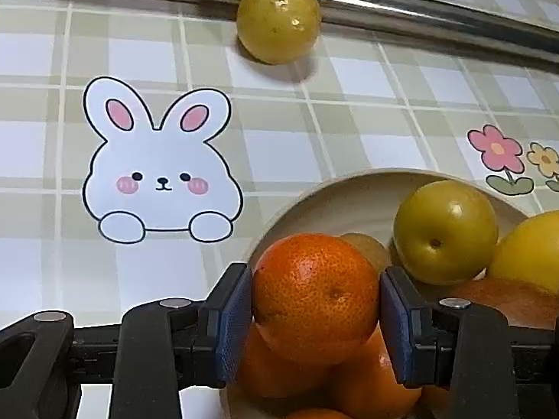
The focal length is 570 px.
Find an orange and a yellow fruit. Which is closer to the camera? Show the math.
Orange: at (313, 286), depth ≈ 14.4 cm
Yellow fruit: at (278, 13), depth ≈ 30.2 cm
Compare the depths: 14.4 < 30.2
Answer: orange
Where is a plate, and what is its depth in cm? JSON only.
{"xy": [359, 203], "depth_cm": 25.5}
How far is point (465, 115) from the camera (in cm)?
36.1
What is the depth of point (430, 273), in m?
0.23
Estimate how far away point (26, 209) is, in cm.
21.4
